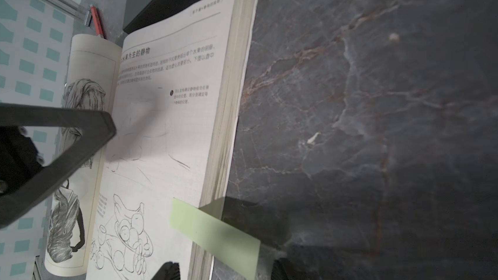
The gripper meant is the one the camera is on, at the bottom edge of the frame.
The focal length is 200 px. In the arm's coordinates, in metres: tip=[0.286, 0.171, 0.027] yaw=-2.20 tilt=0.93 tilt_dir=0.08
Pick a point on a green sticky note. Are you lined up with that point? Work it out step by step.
Green sticky note: at (217, 238)
Going straight down, the gripper lands at: (237, 273)
Offset right in the picture ≈ -0.015 m
Offset up in the picture ≈ 0.014 m
Picture right, in the arm's axes = (cos(yaw), sin(yaw)) = (cos(-2.20), sin(-2.20)) = (-0.589, -0.808)
Picture up, in the arm's axes = (-sin(yaw), cos(yaw)) = (0.808, -0.589)
Move = offset right × picture right + offset up × picture up = -0.015 × (-0.589, -0.808) + 0.014 × (0.808, -0.589) = (0.020, 0.004) m
Goal = tip + move = (0.286, 0.171) + (0.020, 0.004) = (0.306, 0.175) m
Length of the move = √(0.020² + 0.004²) = 0.02040 m
Lined up (within 0.02 m)? 0.02040 ≥ 0.02, so no
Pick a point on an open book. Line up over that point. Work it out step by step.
Open book: at (161, 116)
Going straight down, the gripper lands at: (237, 273)
Offset right in the picture ≈ -0.078 m
Offset up in the picture ≈ 0.100 m
Picture right, in the arm's axes = (cos(yaw), sin(yaw)) = (cos(-2.20), sin(-2.20)) = (-0.589, -0.808)
Picture up, in the arm's axes = (-sin(yaw), cos(yaw)) = (0.808, -0.589)
Move = offset right × picture right + offset up × picture up = -0.078 × (-0.589, -0.808) + 0.100 × (0.808, -0.589) = (0.127, 0.004) m
Goal = tip + move = (0.286, 0.171) + (0.127, 0.004) = (0.413, 0.175) m
Length of the move = √(0.127² + 0.004²) = 0.127 m
Already lined up (within 0.02 m)? 0.127 ≥ 0.02, so no
